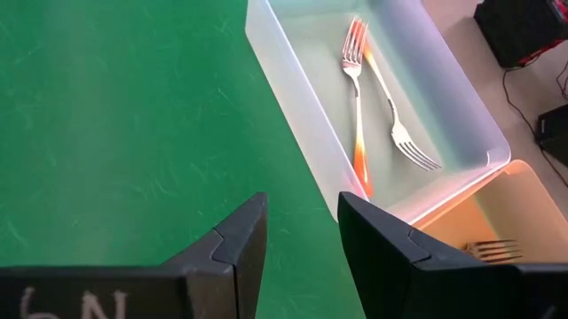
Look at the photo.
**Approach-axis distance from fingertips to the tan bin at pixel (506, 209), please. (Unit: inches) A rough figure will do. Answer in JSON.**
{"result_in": 7}

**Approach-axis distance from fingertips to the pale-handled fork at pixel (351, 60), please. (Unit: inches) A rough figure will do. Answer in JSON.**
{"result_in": 10}

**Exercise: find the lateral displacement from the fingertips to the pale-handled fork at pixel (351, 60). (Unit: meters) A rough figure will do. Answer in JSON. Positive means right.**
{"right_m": 0.07}

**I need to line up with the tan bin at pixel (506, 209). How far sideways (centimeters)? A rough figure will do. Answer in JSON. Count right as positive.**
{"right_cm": 23}

